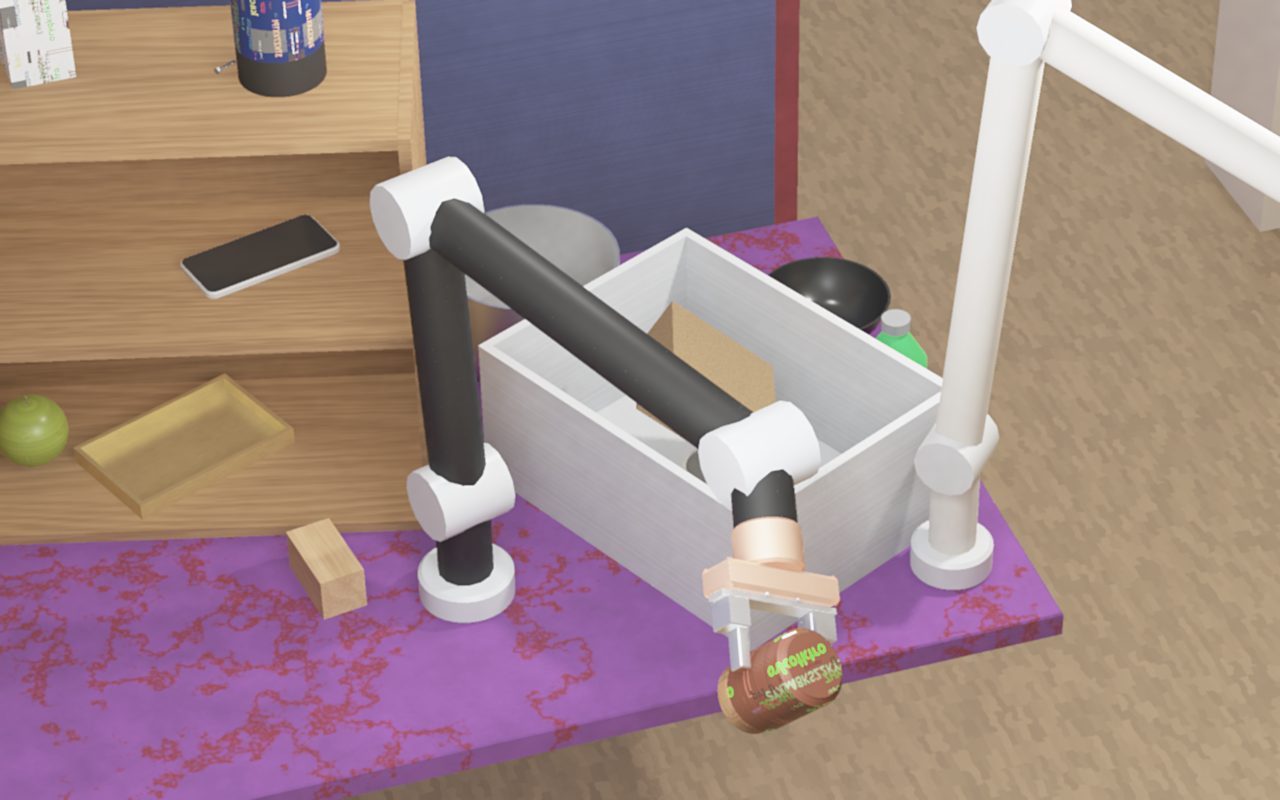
Weighing the block at pixel (326, 568) against the jar at pixel (781, 682) for camera distance, the nearer is the jar.
As the crow flies, the surface at (535, 492) to the jar at pixel (781, 682) is 73 cm.
The real-world distance between the tray at pixel (183, 446) and the block at pixel (326, 568) is approximately 30 cm.
